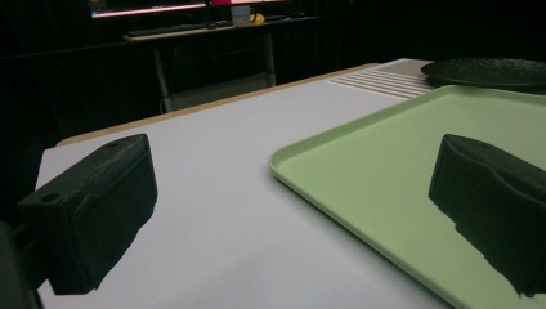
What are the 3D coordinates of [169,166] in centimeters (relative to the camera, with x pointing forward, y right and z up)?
(31.5, -11.6, -1.5)

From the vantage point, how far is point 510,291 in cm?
15.2

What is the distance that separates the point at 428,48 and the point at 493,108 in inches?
28.62

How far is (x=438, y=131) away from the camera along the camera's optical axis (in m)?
0.332

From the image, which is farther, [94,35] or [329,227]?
[94,35]

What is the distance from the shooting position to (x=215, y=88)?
1.653 m

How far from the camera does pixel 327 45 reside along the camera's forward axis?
1743 millimetres

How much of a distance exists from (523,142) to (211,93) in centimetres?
154.7

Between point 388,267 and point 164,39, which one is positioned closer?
point 388,267

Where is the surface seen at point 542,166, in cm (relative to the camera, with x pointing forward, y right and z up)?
(25.0, 24.5, -1.2)

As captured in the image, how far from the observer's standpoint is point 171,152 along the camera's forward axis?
349 mm

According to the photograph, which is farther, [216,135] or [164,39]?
[164,39]

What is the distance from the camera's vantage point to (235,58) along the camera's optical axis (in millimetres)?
1757

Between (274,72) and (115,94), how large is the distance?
3.041ft

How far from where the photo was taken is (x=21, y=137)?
1.269 m

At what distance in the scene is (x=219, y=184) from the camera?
27.5cm

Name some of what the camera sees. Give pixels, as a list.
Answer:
- lit monitor [151,7]

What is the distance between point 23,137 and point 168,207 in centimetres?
147.4
